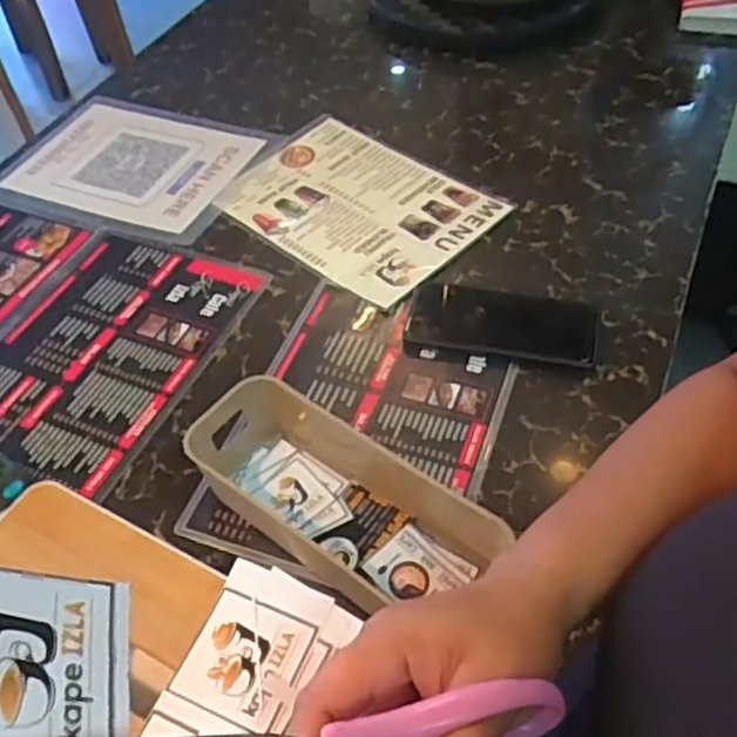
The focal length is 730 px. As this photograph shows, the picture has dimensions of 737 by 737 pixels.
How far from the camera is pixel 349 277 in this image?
75.4 cm

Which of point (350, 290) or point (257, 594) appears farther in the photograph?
point (350, 290)

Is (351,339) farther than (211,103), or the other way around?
(211,103)

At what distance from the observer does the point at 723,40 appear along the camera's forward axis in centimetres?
110.2

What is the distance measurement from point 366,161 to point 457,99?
19.4 cm

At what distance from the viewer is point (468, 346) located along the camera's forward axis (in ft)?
2.211

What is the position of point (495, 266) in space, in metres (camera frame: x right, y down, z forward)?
(0.131, -0.105, 0.752)

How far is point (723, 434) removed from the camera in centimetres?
35.1

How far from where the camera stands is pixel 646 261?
2.480 feet

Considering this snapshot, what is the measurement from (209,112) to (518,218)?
473 millimetres

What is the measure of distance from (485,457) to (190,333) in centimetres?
31.3

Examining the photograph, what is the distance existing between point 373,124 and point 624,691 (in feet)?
2.702

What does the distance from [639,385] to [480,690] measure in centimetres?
45.2

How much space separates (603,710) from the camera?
0.890ft

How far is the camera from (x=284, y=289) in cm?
74.3

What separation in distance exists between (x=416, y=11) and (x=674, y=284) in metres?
0.672

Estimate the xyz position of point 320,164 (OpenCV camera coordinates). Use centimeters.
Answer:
(-5.9, -25.1, 90.2)

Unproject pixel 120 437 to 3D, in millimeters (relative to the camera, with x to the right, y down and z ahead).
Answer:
(-219, 60, 644)

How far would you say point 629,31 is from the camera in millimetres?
1154

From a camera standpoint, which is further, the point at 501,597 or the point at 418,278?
the point at 418,278

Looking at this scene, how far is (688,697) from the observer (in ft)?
0.772

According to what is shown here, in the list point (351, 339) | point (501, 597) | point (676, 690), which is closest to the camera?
point (676, 690)

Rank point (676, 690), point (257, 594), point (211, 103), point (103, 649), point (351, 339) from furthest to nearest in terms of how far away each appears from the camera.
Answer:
point (211, 103)
point (351, 339)
point (257, 594)
point (676, 690)
point (103, 649)
